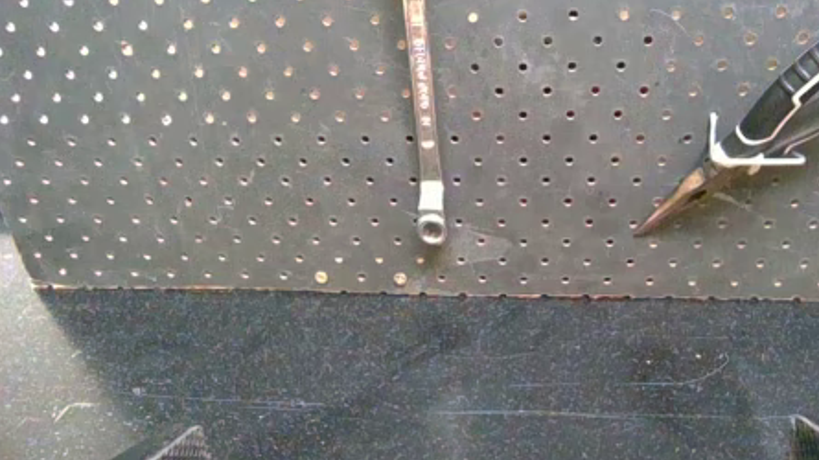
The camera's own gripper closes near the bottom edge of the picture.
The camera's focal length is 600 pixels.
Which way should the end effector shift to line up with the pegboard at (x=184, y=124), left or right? left
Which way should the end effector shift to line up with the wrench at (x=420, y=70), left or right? left
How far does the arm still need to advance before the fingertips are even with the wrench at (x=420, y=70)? approximately 253 mm
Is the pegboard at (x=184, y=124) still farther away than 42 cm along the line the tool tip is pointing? no
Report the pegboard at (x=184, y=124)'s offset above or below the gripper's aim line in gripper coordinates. 23 mm down
